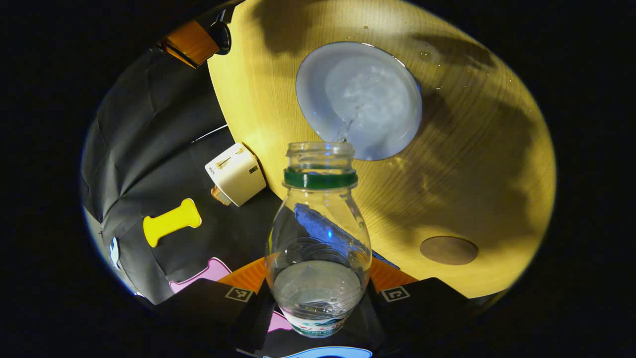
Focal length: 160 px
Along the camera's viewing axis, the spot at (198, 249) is 374 millimeters out.
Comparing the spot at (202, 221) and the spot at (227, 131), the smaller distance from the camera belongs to the spot at (202, 221).
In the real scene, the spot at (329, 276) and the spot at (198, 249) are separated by 543 millimeters, point to point.
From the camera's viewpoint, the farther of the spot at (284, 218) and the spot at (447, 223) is the spot at (447, 223).
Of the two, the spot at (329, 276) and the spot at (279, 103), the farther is the spot at (279, 103).
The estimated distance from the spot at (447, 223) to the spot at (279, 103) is 304 millimeters.
